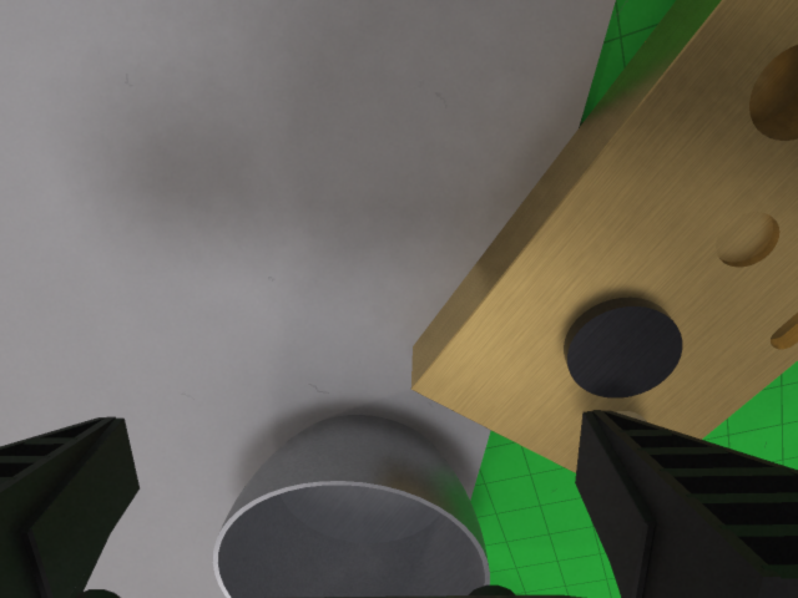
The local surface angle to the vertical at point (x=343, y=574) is 20 degrees.
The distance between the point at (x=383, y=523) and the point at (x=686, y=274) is 0.21 metres.
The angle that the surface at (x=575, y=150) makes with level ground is 90 degrees.
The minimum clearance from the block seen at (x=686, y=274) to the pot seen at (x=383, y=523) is 0.03 metres.
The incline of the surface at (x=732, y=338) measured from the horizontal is 0 degrees.
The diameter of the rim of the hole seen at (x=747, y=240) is 0.02 metres.
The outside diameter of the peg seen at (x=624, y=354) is 0.04 metres.
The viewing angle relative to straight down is 30 degrees.
